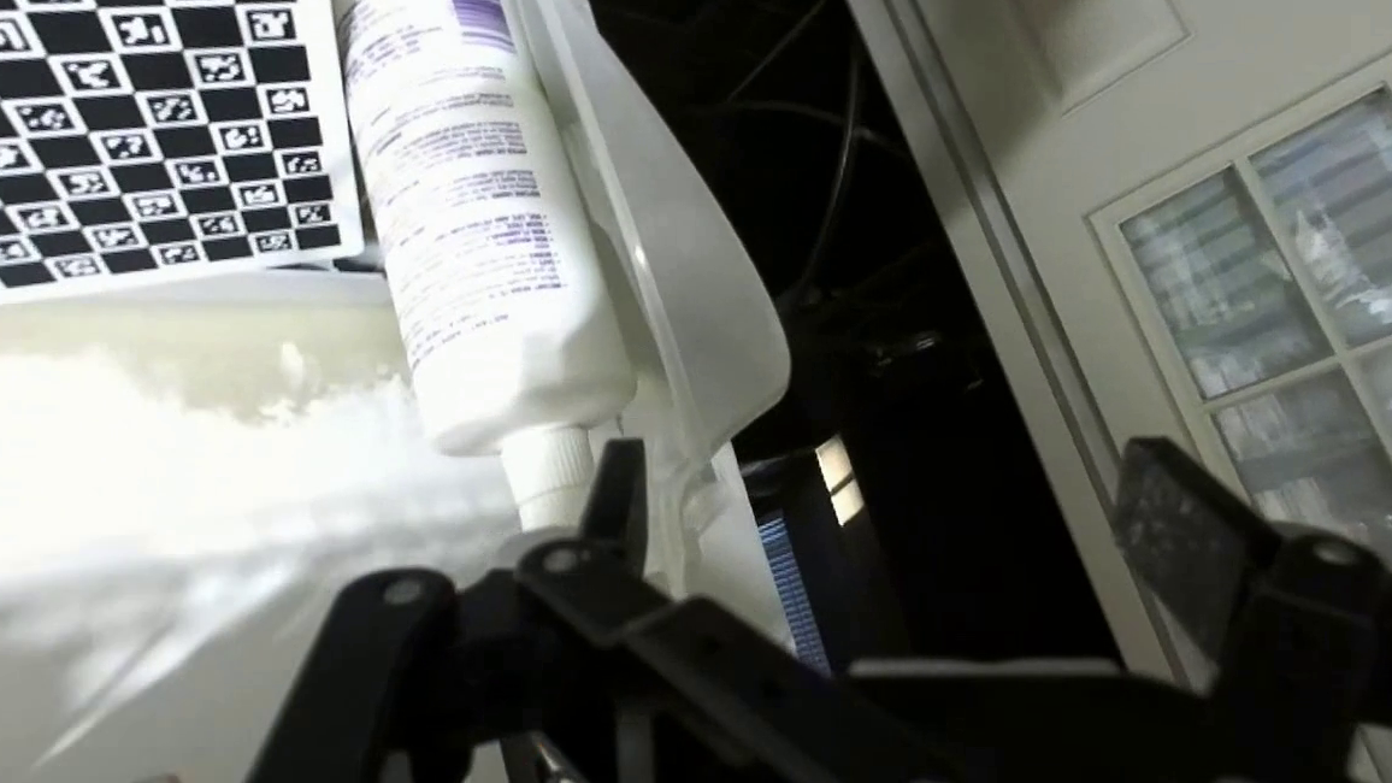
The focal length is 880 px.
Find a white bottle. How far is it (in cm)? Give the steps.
Location: (508, 329)
Edges: (385, 259), (581, 201)
Span in the image = sqrt((581 - 385)^2 + (259 - 201)^2) = 204 px
True span ≈ 7.6 cm
Distance from the camera = focal length * true span / span in the image = 880 * 7.6 / 204 = 32.8 cm
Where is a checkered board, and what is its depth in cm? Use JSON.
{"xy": [151, 145], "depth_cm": 34.9}
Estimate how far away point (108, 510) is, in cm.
49.1
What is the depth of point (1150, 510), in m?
0.148
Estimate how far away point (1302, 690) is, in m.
0.083
